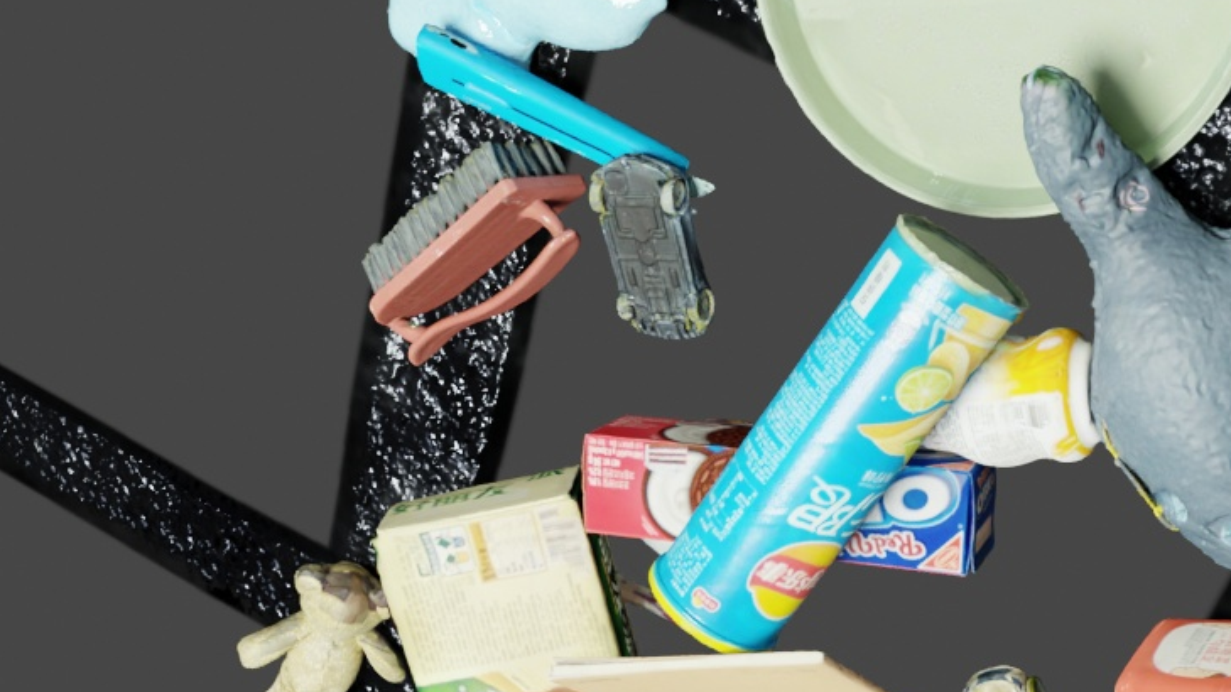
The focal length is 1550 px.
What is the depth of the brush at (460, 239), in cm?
82.7
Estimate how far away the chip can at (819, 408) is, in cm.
71.1
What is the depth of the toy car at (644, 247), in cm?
79.1
